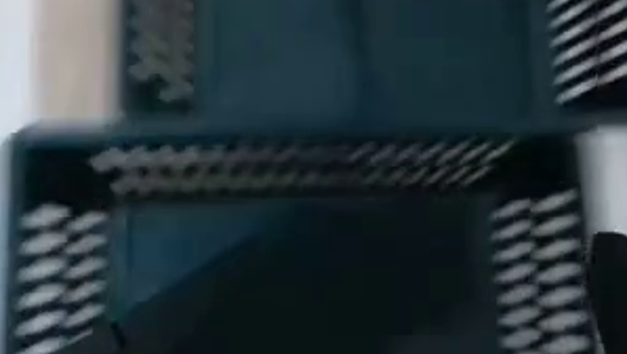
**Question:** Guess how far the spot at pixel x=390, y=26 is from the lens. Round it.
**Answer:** 9 inches

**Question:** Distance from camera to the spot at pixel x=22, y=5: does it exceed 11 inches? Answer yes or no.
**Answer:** no

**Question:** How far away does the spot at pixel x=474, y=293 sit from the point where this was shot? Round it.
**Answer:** 9 inches

